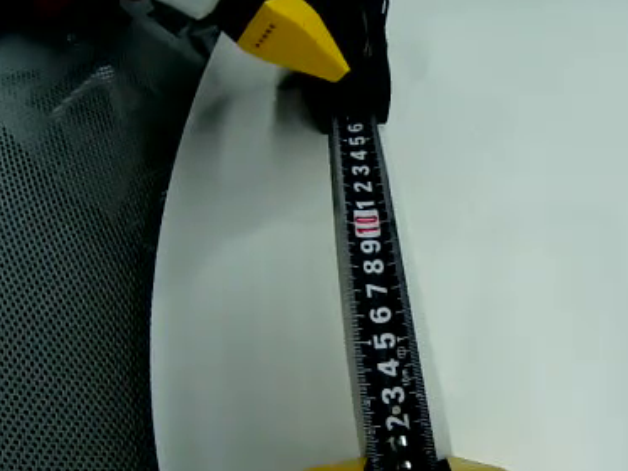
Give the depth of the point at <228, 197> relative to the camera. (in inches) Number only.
7.5

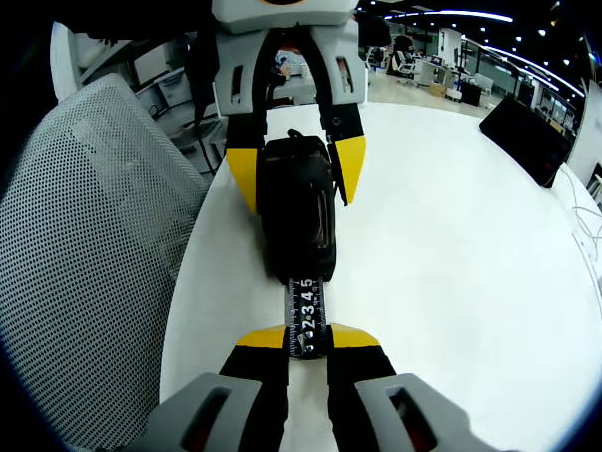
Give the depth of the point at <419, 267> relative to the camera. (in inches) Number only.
5.9

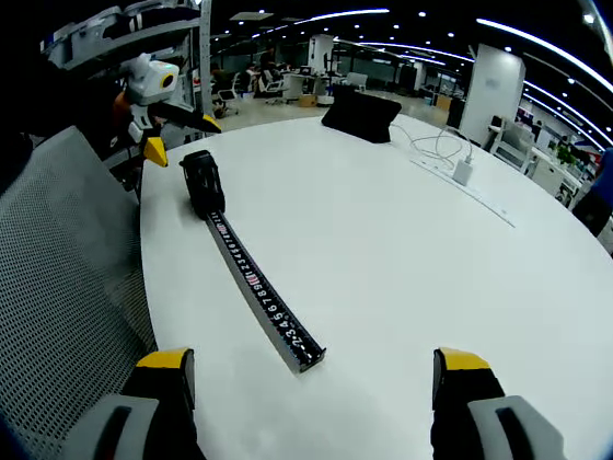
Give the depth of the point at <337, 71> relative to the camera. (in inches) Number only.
190.7

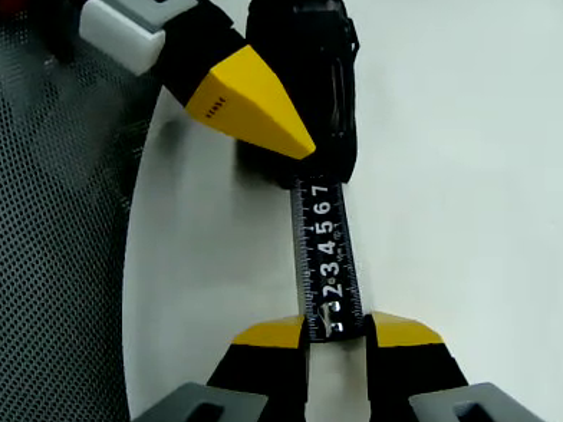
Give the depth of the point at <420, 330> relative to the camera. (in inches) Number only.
3.4

